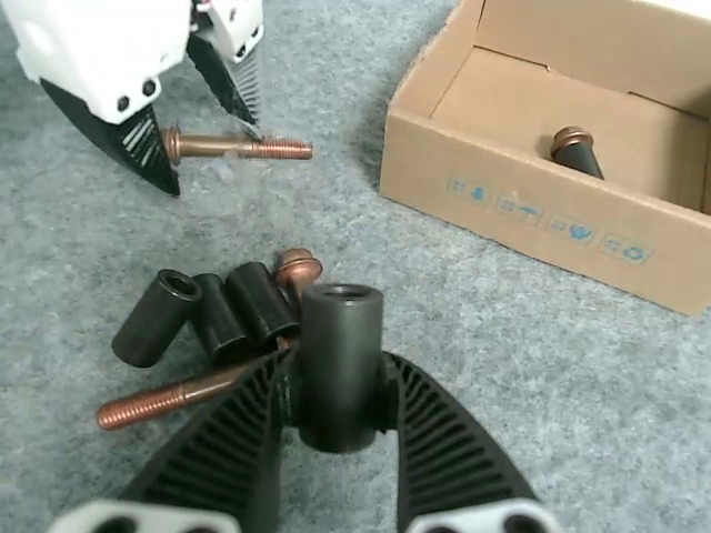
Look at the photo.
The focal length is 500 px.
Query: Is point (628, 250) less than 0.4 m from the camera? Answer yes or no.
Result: yes
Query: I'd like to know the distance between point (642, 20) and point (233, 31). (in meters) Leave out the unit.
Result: 0.220
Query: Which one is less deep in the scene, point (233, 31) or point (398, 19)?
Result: point (233, 31)
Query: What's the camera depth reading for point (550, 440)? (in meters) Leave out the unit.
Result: 0.181
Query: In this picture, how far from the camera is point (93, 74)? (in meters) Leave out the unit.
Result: 0.144
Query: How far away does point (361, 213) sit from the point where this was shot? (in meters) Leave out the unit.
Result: 0.236
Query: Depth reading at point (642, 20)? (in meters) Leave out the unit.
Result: 0.267
